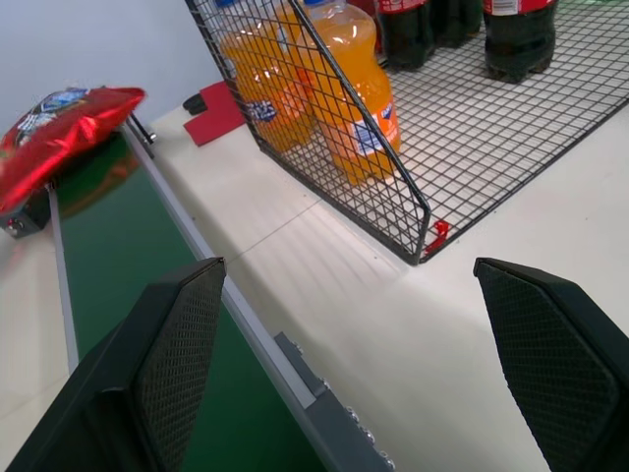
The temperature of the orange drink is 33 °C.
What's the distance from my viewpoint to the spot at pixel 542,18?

I'd say 32.7 centimeters.

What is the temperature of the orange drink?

33 °C

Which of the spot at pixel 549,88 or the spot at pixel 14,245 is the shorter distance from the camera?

It's the spot at pixel 549,88.

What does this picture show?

A gripper is held over a pale surface with a green conveyor-like belt carrying a shiny red packet on the left and a black wire basket of soda bottles at the top.

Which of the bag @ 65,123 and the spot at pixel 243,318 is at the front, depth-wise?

The spot at pixel 243,318 is nearer the lens.

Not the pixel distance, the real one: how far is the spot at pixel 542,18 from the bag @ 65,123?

That's roughly 45.9 centimeters.

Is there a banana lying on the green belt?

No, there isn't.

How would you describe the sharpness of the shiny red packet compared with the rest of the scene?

The red packet looks somewhat blurred, while much of the rest is fairly clear.

